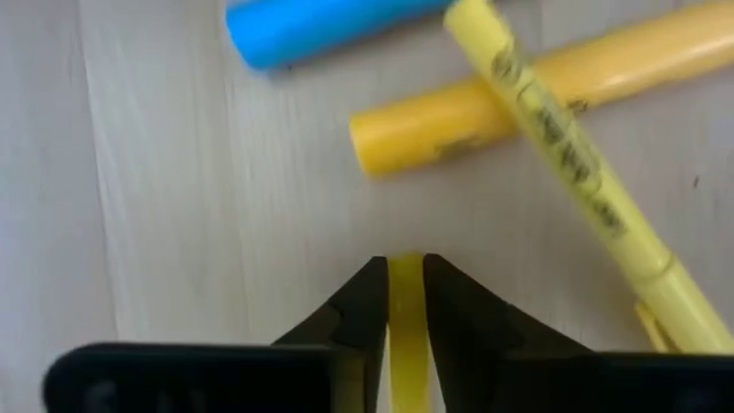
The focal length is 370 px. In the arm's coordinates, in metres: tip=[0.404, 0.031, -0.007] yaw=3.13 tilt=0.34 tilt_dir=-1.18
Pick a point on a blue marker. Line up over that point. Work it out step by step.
Blue marker: at (283, 30)
Going straight down, the gripper lands at: (404, 275)
Error right in the picture ≈ -0.029 m
Error up in the picture ≈ 0.066 m
Picture right, in the arm's axes = (cos(yaw), sin(yaw)) = (cos(3.13), sin(3.13)) = (-1.000, 0.012)
Picture up, in the arm's axes = (-sin(yaw), cos(yaw)) = (-0.012, -1.000)
Move = error right · picture right + error up · picture up = -0.029 · (-1.000, 0.012) + 0.066 · (-0.012, -1.000) = (0.028, -0.066) m
New position = tip + move = (0.404, 0.031) + (0.028, -0.066) = (0.432, -0.035) m
Distance to move = √(0.028² + (-0.066)²) = 0.072 m
Lined up to begin with (within 0.02 m)? 0.072 ≥ 0.02, so no
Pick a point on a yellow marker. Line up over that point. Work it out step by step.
Yellow marker: at (666, 288)
Going straight down, the gripper lands at: (404, 275)
Error right in the picture ≈ 0.062 m
Error up in the picture ≈ 0.002 m
Picture right, in the arm's axes = (cos(yaw), sin(yaw)) = (cos(3.13), sin(3.13)) = (-1.000, 0.012)
Picture up, in the arm's axes = (-sin(yaw), cos(yaw)) = (-0.012, -1.000)
Move = error right · picture right + error up · picture up = 0.062 · (-1.000, 0.012) + 0.002 · (-0.012, -1.000) = (-0.062, -0.001) m
New position = tip + move = (0.404, 0.031) + (-0.062, -0.001) = (0.342, 0.030) m
Distance to move = √((-0.062)² + (-0.001)²) = 0.062 m
Lined up to begin with (within 0.02 m)? 0.062 ≥ 0.02, so no
